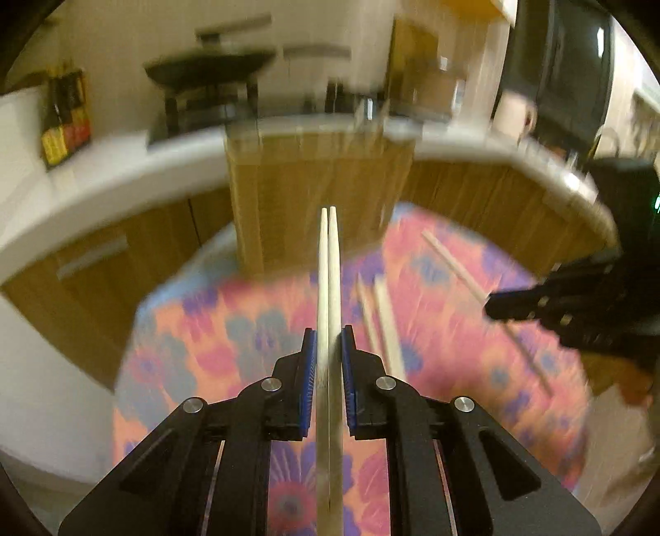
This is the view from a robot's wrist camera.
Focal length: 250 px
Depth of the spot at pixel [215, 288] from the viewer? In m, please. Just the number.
0.251
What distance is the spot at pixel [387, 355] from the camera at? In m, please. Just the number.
0.222
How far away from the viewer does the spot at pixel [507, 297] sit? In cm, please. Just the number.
15.2
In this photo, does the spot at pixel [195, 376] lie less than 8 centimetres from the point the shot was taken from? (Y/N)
N
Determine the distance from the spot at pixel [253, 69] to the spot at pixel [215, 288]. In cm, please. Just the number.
47.2
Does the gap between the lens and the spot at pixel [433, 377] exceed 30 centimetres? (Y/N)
N
